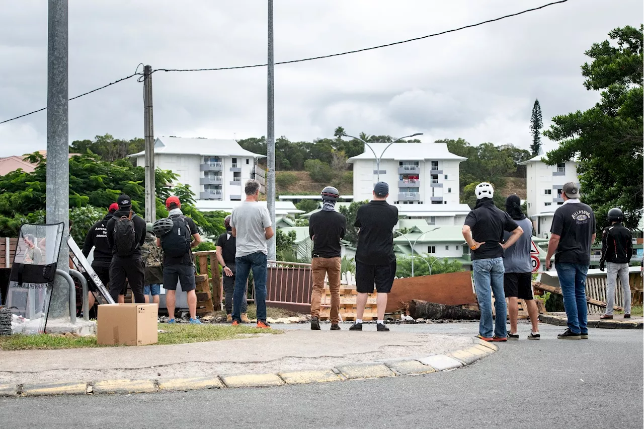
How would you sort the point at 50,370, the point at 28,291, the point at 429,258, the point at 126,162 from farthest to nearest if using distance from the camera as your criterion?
the point at 429,258 > the point at 126,162 > the point at 28,291 > the point at 50,370

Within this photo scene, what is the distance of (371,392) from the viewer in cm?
595

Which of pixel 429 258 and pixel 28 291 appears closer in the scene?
pixel 28 291

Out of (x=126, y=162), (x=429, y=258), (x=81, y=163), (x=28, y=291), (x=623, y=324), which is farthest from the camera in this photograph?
(x=429, y=258)

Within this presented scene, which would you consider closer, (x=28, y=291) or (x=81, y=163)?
(x=28, y=291)

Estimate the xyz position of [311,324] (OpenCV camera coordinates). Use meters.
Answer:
(-0.15, 1.56, 10.77)

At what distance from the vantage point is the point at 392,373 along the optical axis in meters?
6.85

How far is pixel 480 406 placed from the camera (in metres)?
5.44

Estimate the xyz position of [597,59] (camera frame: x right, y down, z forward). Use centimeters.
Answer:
(822, -462, 2258)

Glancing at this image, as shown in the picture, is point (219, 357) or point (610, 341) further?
point (610, 341)

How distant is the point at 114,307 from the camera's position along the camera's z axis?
327 inches

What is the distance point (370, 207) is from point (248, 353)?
11.4 ft

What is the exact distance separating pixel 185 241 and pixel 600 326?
7.63 metres

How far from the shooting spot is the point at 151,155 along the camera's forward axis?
21.8 metres

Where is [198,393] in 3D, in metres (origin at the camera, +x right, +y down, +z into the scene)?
(-0.95, 1.38, 5.87)

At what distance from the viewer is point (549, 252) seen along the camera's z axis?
33.3ft

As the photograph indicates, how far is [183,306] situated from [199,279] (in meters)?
0.64

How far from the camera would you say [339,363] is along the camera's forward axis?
274 inches

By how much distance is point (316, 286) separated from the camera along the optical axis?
35.6 feet

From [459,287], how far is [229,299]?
6.33 m

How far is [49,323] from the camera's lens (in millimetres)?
9227

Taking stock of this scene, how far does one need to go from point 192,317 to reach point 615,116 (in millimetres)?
13777

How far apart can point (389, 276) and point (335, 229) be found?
101 cm
